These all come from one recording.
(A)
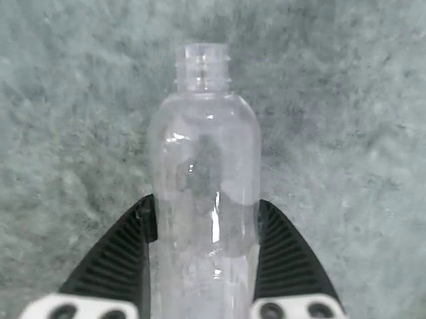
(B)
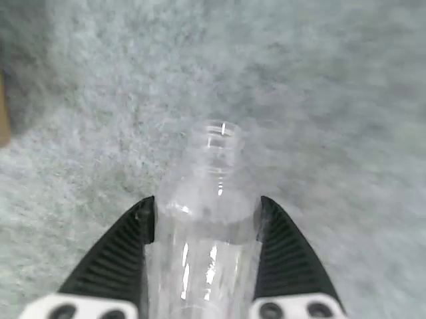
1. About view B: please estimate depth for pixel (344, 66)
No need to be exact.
6 in
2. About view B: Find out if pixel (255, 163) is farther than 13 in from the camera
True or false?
false
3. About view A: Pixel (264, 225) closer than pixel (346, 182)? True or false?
true
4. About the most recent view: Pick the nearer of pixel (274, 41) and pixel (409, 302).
pixel (274, 41)
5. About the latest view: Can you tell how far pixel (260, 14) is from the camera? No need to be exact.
5 in
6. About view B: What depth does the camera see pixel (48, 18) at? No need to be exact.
5 in
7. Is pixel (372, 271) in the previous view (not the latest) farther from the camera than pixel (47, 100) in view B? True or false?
true
